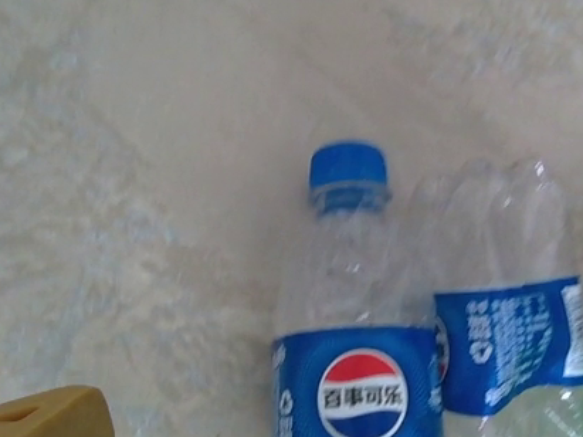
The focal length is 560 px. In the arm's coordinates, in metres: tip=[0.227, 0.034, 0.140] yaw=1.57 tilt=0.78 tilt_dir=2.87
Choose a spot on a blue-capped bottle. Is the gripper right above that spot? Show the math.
Blue-capped bottle: pixel (352, 392)
Spot straight below the gripper: (313, 390)
Offset right in the picture ≈ 0.011 m
Offset up in the picture ≈ 0.000 m
Picture right, in the arm's axes = (cos(yaw), sin(yaw)) = (cos(1.57), sin(1.57)) = (0.001, 1.000)
Picture up, in the arm's axes = (-sin(yaw), cos(yaw)) = (-1.000, 0.001)
Move = offset right · picture right + offset up · picture up = 0.011 · (0.001, 1.000) + 0.000 · (-1.000, 0.001) = (0.000, 0.011) m
Goal = tip + move = (0.227, 0.034) + (0.000, 0.011) = (0.227, 0.045) m
Length of the move = √(0.000² + 0.011²) = 0.011 m
Lined up (within 0.02 m)? 0.011 < 0.02, so yes
